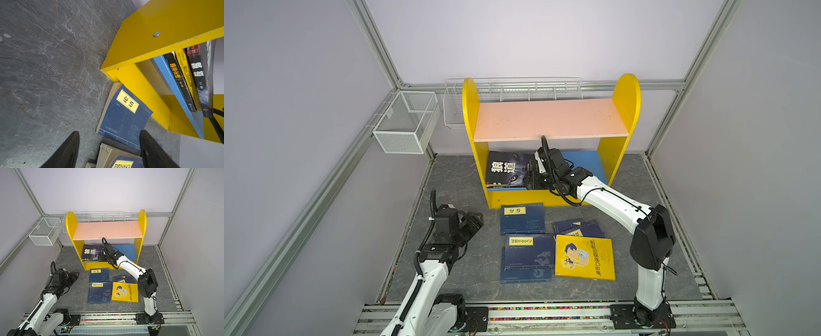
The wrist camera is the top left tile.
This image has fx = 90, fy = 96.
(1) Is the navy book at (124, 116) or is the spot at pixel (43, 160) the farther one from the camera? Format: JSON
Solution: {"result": "navy book at (124, 116)"}
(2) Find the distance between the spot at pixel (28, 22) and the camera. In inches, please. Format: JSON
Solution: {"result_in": 5.9}
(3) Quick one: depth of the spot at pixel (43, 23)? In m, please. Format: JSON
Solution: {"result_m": 0.165}
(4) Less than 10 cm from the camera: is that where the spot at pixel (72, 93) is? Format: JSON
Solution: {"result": false}
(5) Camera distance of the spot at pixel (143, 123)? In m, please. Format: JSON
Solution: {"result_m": 0.334}
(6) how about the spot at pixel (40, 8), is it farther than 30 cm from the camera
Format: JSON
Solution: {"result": false}
